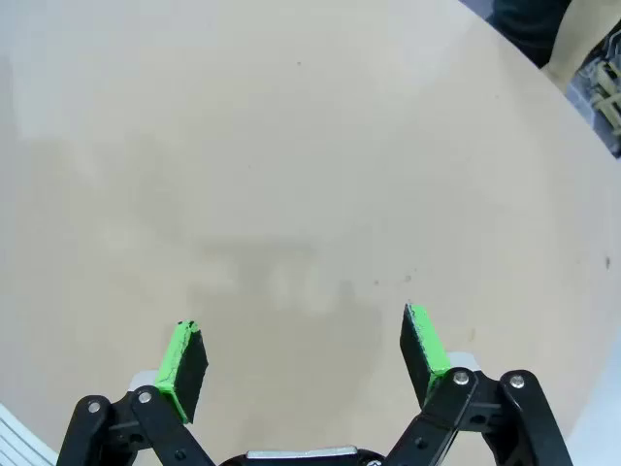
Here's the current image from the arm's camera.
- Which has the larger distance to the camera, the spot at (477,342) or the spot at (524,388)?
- The spot at (477,342).
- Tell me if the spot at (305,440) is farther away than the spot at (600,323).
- No.
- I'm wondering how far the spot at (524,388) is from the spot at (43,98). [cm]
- 37.4 cm.
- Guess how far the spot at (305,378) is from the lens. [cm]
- 24.5 cm.
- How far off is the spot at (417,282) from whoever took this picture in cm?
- 27.0 cm.
